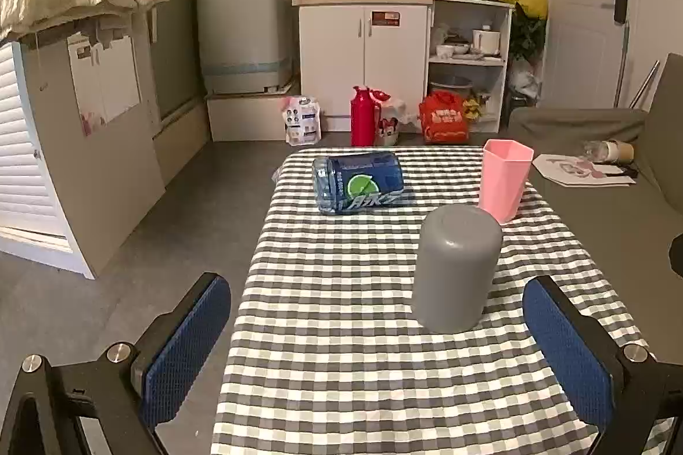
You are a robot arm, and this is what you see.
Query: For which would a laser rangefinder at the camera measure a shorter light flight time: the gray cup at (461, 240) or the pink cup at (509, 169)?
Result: the gray cup
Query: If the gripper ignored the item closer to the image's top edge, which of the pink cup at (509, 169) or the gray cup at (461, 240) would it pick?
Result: the gray cup
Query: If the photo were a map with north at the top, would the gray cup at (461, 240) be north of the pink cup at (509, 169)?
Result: no
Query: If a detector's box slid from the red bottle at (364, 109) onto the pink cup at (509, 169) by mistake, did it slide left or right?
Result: right
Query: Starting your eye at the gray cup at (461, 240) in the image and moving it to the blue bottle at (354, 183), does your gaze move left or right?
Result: left
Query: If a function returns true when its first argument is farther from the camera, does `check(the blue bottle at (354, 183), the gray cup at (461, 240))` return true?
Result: yes
